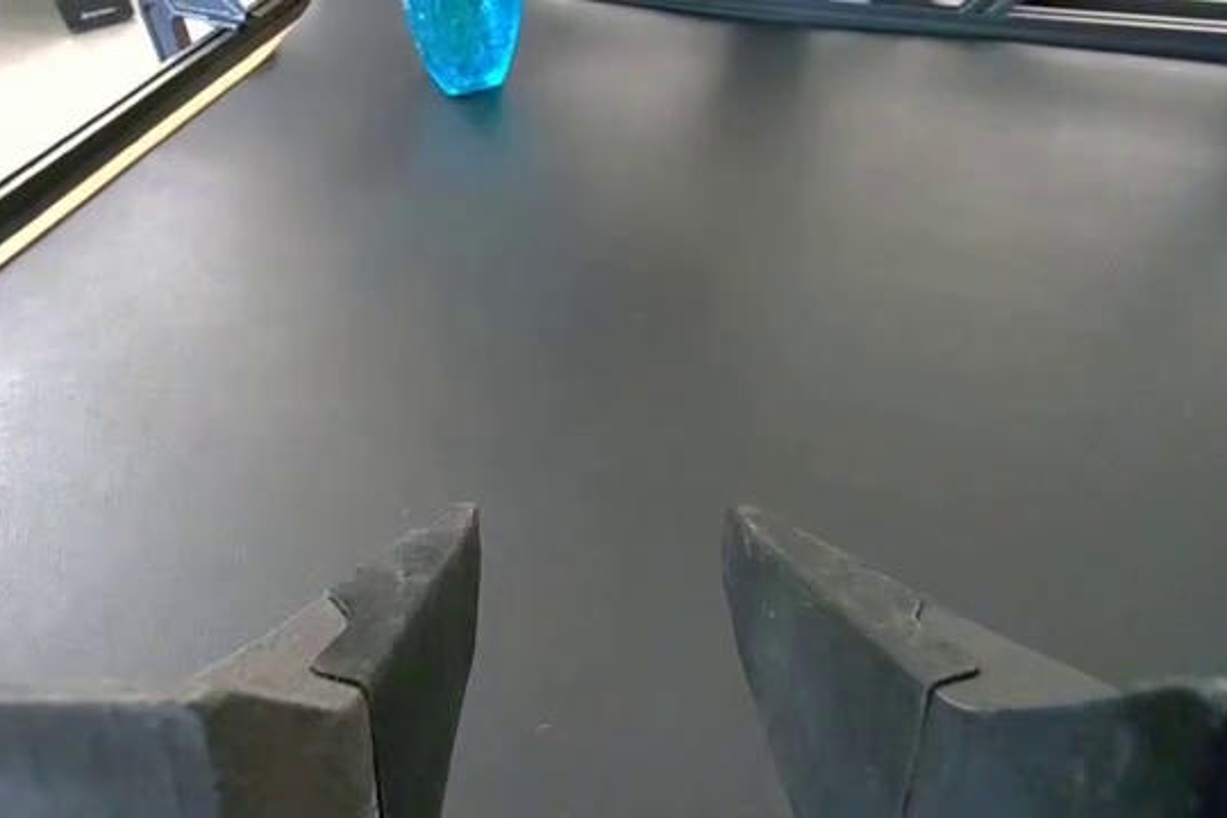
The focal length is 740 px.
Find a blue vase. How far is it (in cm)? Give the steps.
Location: (464, 69)
Edge pixels: (416, 47), (514, 47)
Apparent size = 514 - 416 = 98 px
Real size ~ 6.5 cm
Distance = focal length * real size / apparent size = 740 * 6.5 / 98 = 49.1 cm
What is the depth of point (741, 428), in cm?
30.4
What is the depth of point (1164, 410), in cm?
30.5
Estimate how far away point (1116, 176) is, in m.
0.421
